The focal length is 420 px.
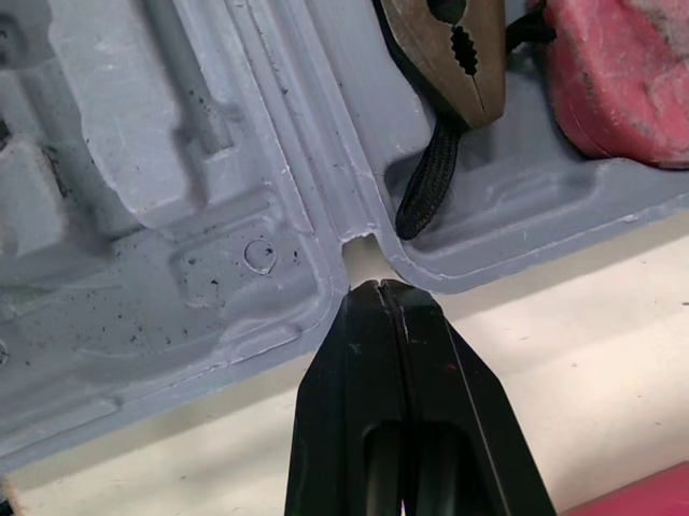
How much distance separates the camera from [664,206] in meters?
0.099

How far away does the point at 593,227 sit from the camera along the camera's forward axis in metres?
0.099

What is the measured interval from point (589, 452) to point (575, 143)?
8.8 cm

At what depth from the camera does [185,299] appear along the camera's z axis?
4.30 inches

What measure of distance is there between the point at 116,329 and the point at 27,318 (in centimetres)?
2.6

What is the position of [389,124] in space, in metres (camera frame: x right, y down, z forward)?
(0.010, -0.031, 0.097)

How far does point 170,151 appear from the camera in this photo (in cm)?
9.4

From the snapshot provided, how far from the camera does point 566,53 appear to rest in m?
0.098

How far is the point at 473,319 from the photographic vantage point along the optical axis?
114 millimetres

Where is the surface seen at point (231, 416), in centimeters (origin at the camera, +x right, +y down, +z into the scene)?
(-3.1, 4.2, 11.3)

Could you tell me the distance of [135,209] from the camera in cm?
9.7

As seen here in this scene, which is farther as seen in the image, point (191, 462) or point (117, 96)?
point (191, 462)

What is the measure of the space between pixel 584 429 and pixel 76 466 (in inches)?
5.61

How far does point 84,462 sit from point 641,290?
0.527ft

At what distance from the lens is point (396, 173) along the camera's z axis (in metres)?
0.109

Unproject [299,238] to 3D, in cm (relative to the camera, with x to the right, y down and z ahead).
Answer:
(-1.1, -0.5, 9.9)

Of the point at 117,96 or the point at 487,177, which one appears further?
the point at 487,177

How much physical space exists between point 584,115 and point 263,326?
0.095m

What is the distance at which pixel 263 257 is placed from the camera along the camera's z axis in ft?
0.360

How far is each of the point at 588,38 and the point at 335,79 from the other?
5.8 centimetres

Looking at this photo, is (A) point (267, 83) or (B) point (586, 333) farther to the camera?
(B) point (586, 333)
